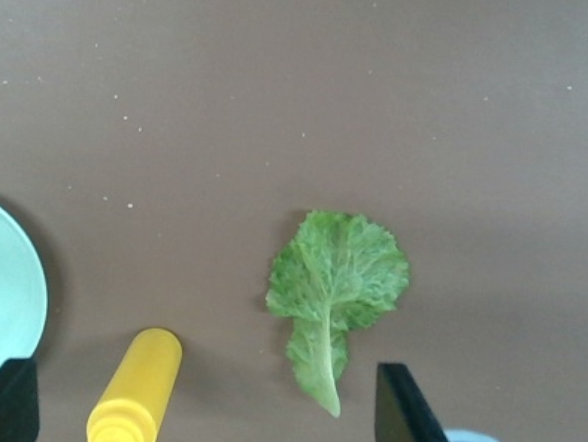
Operator: Would a right-to-left scan of this photo reach the yellow squeeze bottle at (124, 420) before the leaf at (341, 274)?
Robot: no
Operator: If the gripper swept sideways toward the leaf at (341, 274), which of its sides, right or left, would the gripper reach first, as seen from the camera?
Robot: left
Operator: If someone wants the gripper to touch the yellow squeeze bottle at (124, 420), which way, right or left, should they move it in the camera's view?
Robot: left
